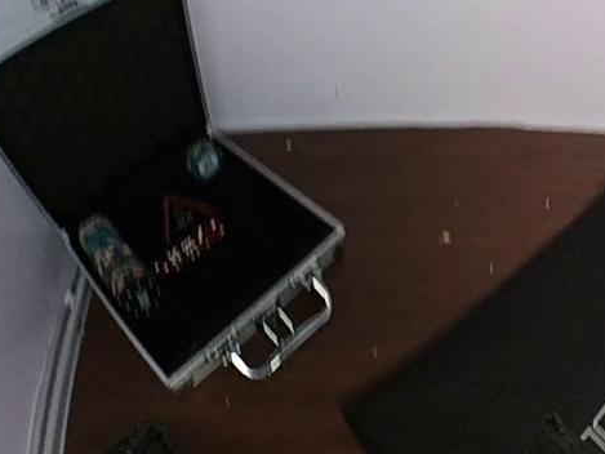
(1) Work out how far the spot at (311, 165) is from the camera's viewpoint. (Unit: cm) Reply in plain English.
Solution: The spot at (311, 165) has a depth from the camera of 48.5 centimetres.
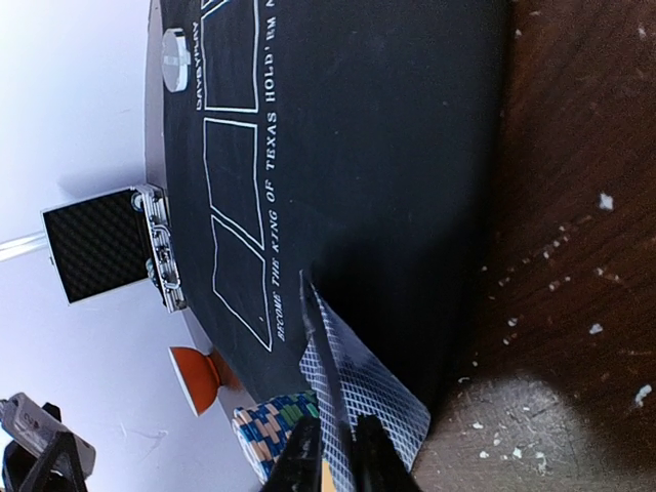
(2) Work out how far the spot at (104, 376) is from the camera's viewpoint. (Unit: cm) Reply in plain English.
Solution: The spot at (104, 376) has a depth from the camera of 56.8 centimetres.
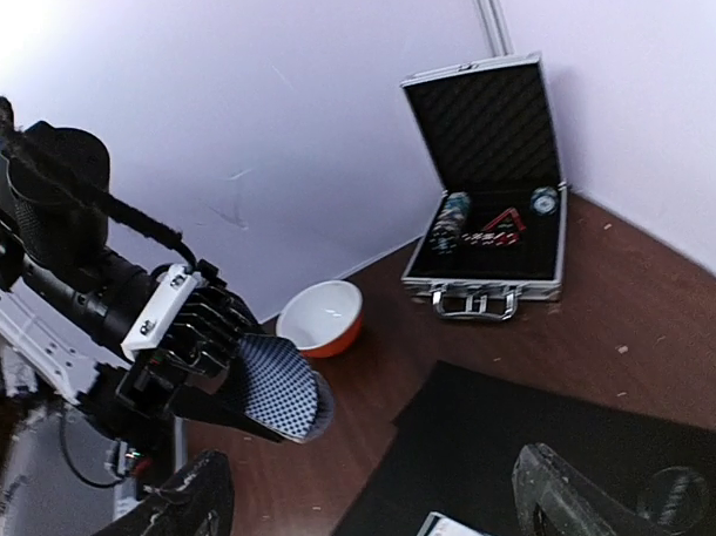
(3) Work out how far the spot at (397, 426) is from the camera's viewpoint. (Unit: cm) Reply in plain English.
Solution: The spot at (397, 426) has a depth from the camera of 39.5 centimetres.
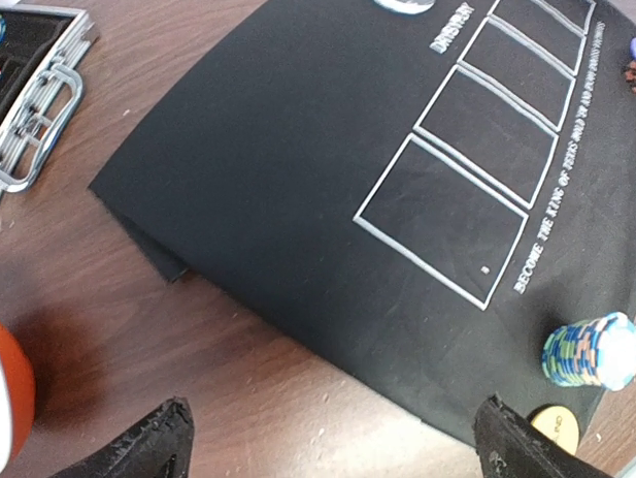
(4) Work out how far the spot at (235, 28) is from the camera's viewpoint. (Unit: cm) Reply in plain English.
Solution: The spot at (235, 28) has a depth from the camera of 22.3 centimetres.
